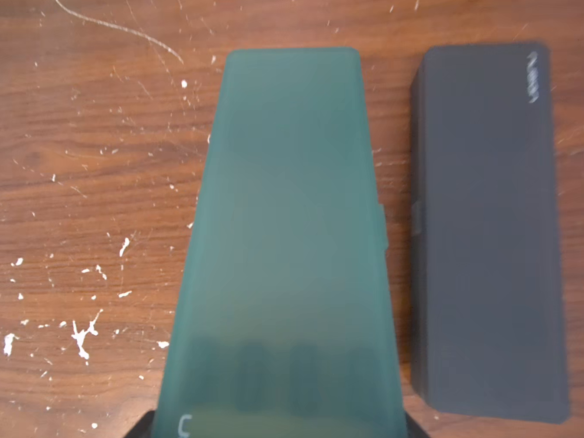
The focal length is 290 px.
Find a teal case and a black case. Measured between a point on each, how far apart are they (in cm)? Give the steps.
Teal case: pixel (292, 204), depth ≈ 10.5 cm
Black case: pixel (489, 336), depth ≈ 15.5 cm
Gap across the image ≈ 12.3 cm
Depth gap = 15.5 - 10.5 = 5.0 cm
Distance = √(gap across the image² + depth gap²) = √(12.3² + 5.0²) = 13.3 cm
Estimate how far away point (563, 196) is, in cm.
18.4
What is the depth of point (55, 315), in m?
0.215
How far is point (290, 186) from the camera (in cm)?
10.9
